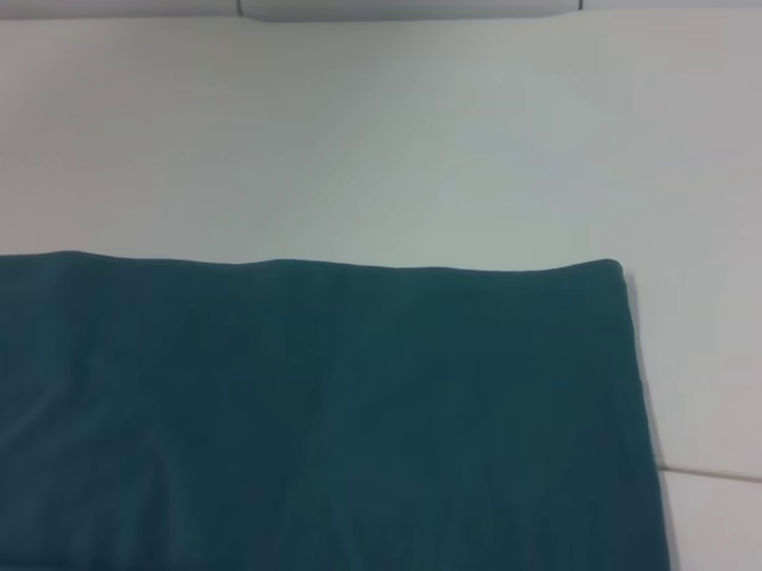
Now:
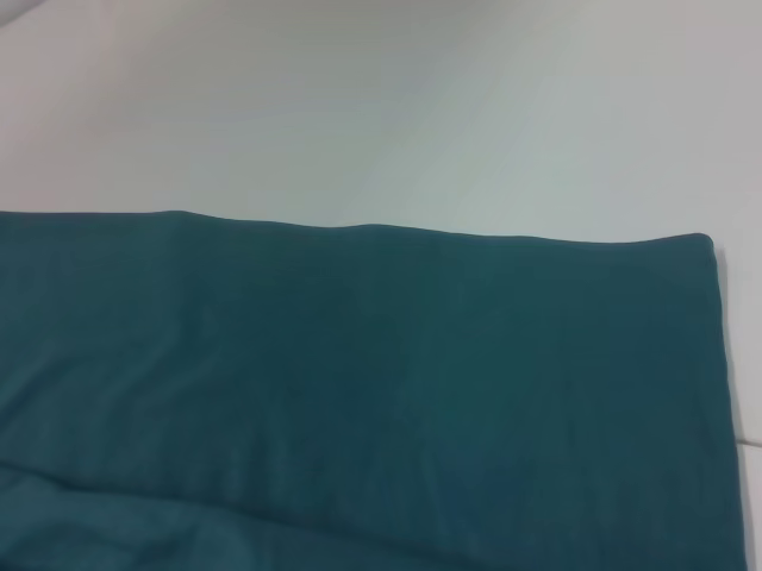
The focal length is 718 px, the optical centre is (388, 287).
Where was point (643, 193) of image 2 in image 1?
[552, 221]
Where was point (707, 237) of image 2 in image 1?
[617, 262]
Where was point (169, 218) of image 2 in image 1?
[60, 258]
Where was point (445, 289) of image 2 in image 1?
[358, 323]
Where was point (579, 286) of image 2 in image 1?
[493, 314]
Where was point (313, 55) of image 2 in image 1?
[220, 92]
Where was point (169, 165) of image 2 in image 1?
[62, 204]
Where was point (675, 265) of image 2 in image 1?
[586, 291]
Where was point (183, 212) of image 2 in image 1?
[76, 252]
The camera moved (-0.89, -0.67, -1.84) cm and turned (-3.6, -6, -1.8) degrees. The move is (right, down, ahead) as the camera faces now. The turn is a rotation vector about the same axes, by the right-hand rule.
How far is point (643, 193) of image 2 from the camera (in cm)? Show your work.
Same point in image 1: (552, 221)
Lens distortion: small
With the camera's turn undone = (552, 221) rotated by (3.6, 6, 1.8) degrees = (638, 179)
Parallax in y = 179 − 193 = -14 px
Pixels from centre = 179 − 287 = -108 px
Depth = (focal length × move down − pixels from centre × move ahead) ÷ parallax = (718 × (-0.67) − (-108) × (-1.84)) ÷ (-14) = (-481.06 − 198.72) ÷ (-14) = -679.78 ÷ (-14) = 48.6 cm
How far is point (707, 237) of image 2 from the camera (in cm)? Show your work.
Same point in image 1: (617, 262)
Lens distortion: small
With the camera's turn undone = (617, 262) rotated by (3.6, 6, 1.8) degrees = (706, 223)
Parallax in y = 223 − 237 = -14 px
Pixels from centre = 223 − 287 = -64 px
Depth = (focal length × move down − pixels from centre × move ahead) ÷ parallax = (718 × (-0.67) − (-64) × (-1.84)) ÷ (-14) = (-481.06 − 117.76) ÷ (-14) = -598.82 ÷ (-14) = 42.8 cm
